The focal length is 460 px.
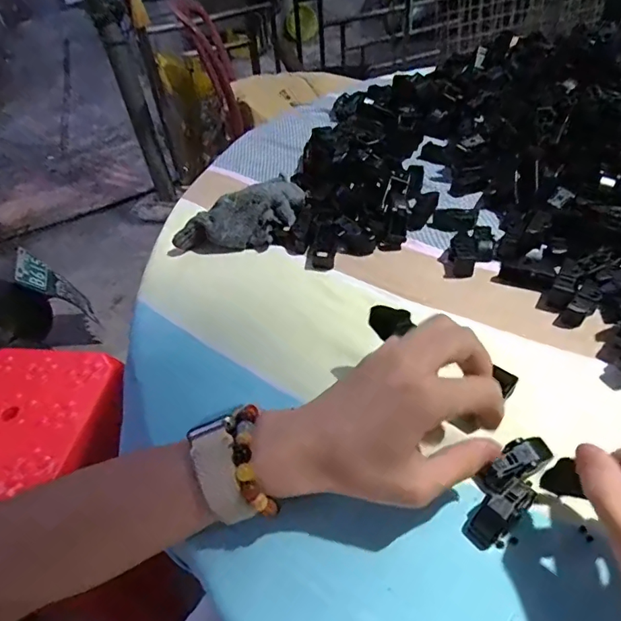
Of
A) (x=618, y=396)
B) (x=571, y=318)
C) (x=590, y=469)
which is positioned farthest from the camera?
(x=571, y=318)

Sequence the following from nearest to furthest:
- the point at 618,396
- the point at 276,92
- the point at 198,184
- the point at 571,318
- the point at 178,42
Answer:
the point at 618,396
the point at 571,318
the point at 198,184
the point at 276,92
the point at 178,42

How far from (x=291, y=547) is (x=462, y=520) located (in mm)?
104

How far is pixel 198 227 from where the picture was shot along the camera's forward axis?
0.496 meters

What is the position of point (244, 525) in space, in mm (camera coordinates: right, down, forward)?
(-40, 132, 283)

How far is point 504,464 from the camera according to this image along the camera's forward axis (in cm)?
28.5

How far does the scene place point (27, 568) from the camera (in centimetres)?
27.3

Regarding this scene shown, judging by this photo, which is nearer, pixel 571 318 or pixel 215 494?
pixel 215 494

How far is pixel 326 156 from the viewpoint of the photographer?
0.560 m

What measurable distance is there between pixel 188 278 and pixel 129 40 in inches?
82.71

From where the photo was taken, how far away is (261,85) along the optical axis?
5.762 feet

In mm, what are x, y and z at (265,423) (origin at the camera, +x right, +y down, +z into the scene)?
(-27, 68, 278)

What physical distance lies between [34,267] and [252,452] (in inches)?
57.49

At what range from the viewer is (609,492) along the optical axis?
0.722 feet

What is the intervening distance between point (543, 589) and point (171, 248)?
440 mm

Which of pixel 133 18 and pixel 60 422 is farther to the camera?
pixel 133 18

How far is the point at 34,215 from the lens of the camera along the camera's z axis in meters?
2.519

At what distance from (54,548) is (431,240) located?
1.348 feet

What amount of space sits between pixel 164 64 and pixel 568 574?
2.473 m

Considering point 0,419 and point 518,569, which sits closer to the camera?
point 518,569

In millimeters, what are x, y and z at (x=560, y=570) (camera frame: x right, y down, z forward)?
(138, 143, 256)

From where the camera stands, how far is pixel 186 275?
451mm

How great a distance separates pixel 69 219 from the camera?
258.2cm
